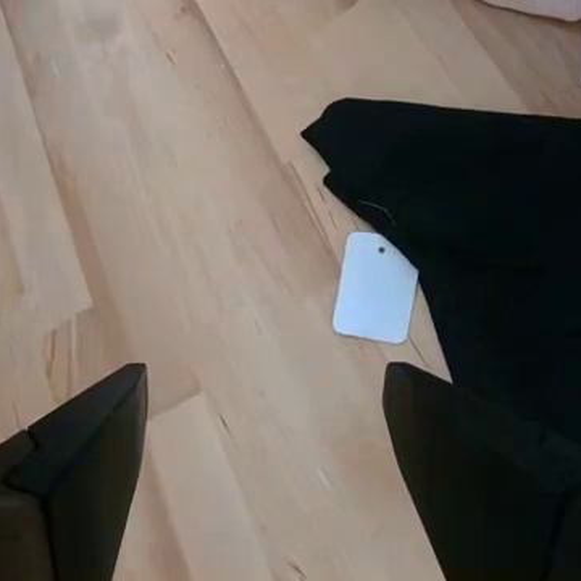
<question>When the small white tag located at x=381, y=275 is dragged toward the photo's centre, which side of it leads, left or right?</question>
<answer>Left</answer>
<question>Should the camera swing right or left to bring the small white tag located at x=381, y=275 toward the centre of the view?</question>
<answer>Right</answer>
